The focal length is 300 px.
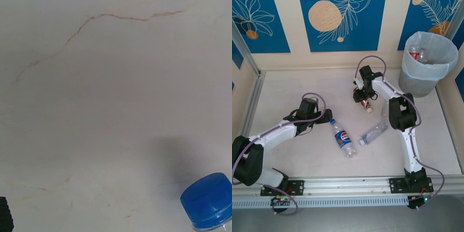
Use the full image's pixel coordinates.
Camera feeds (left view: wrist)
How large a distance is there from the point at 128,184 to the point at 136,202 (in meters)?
0.01

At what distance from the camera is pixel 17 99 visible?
0.18m

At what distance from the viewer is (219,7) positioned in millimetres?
222

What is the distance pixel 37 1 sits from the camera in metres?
0.19

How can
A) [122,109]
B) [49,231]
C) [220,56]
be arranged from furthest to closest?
[220,56] > [122,109] > [49,231]

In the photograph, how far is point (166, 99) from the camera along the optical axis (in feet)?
0.65

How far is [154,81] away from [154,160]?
5.3 cm

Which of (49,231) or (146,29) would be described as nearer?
(49,231)

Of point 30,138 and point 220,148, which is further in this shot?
point 220,148

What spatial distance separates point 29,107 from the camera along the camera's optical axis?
178 mm

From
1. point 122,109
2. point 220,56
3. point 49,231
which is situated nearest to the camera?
point 49,231

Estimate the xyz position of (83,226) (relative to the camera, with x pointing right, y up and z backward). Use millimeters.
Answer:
(-18, -63, -173)

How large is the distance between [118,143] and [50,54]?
0.07 meters

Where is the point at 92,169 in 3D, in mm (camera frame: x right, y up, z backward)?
(-14, -32, -180)

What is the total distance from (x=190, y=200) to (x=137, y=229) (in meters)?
0.04

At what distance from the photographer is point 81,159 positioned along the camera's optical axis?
0.18 m

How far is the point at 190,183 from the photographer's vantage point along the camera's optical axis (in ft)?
0.63

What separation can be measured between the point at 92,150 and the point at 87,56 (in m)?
0.06

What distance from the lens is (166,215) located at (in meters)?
0.18

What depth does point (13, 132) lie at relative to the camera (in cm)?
17.4

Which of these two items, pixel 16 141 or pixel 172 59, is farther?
pixel 172 59

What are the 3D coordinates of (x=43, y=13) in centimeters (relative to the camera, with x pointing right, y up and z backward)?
(-4.5, 6.4, -18.9)

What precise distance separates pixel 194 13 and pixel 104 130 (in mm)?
113
